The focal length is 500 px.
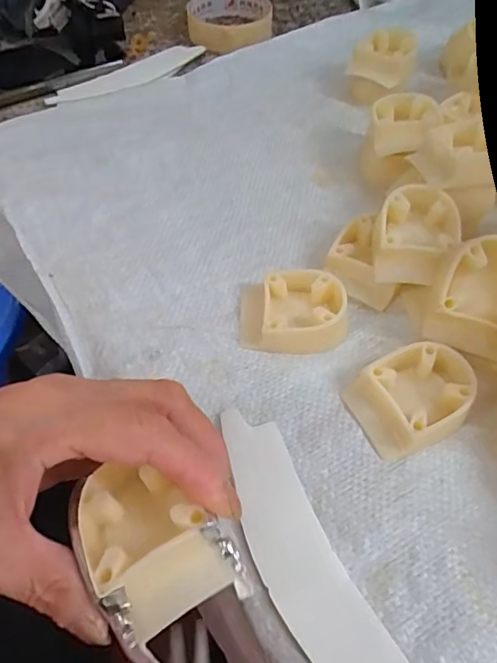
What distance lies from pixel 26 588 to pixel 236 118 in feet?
1.23

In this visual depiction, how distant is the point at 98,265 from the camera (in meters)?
0.32

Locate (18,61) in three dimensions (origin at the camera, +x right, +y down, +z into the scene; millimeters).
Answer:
(-230, -269, 498)

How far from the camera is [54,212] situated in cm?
34.5

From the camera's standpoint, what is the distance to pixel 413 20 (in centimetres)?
52.4

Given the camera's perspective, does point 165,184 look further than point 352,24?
No

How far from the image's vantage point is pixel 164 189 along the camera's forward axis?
1.202 feet

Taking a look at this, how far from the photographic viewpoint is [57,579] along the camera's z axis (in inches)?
6.37

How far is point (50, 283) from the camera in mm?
315

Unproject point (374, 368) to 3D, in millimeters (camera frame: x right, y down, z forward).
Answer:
(66, 19, 262)

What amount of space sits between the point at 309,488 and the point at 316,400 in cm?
4.8

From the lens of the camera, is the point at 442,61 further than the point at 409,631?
Yes

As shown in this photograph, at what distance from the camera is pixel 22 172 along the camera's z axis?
0.37 metres

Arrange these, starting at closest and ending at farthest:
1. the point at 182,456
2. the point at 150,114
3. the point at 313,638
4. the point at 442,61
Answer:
the point at 182,456 < the point at 313,638 < the point at 150,114 < the point at 442,61

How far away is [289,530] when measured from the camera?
0.734ft

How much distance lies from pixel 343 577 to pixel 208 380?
0.12 meters

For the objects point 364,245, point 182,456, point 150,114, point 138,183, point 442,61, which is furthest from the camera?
point 442,61

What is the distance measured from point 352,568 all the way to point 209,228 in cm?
23.0

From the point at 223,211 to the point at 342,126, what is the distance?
0.14 metres

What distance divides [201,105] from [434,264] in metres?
0.26

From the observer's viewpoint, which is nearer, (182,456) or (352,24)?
(182,456)

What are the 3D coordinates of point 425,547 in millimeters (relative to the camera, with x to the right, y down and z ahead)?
(80, 97, 225)

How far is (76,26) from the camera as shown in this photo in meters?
0.49
